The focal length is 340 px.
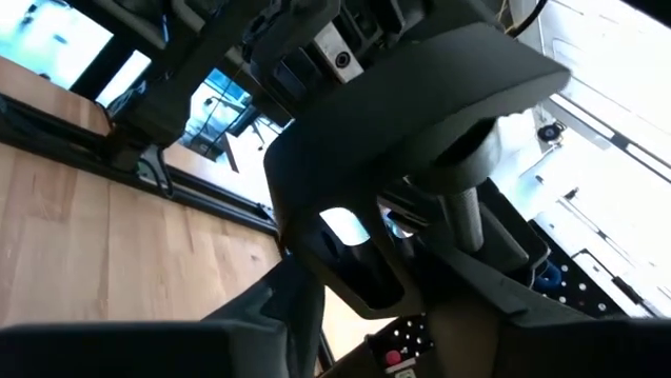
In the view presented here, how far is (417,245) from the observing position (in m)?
0.10

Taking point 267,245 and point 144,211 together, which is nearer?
point 144,211

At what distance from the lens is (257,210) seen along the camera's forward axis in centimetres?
84.2

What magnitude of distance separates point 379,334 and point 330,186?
0.36 meters

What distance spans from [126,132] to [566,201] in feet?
15.18

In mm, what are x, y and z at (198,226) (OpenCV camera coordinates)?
(-256, 71, 641)

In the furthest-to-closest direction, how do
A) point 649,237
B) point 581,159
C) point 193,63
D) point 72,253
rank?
point 581,159
point 649,237
point 193,63
point 72,253

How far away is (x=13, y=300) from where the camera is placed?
339 millimetres

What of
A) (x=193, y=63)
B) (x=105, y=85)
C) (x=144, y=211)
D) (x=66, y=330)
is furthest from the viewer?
(x=105, y=85)

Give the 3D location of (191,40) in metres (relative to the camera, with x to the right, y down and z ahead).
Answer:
(-0.203, -0.209, 0.481)

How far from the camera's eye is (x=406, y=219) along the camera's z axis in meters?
0.13

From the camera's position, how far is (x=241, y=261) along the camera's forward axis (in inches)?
26.32

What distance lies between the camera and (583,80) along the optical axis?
4.00 metres

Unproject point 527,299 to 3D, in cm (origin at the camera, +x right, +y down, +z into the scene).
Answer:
(3.6, 2.1, 6.3)

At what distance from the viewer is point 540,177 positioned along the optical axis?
4.03 m

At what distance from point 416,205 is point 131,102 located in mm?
481

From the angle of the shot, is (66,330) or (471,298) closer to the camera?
(66,330)

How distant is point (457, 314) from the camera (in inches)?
2.95

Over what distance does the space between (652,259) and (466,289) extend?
4.73 meters

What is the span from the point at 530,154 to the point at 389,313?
460.3cm

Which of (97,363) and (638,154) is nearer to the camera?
(97,363)

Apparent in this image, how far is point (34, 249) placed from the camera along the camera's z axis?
1.272 ft

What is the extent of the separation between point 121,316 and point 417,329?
1.146 feet
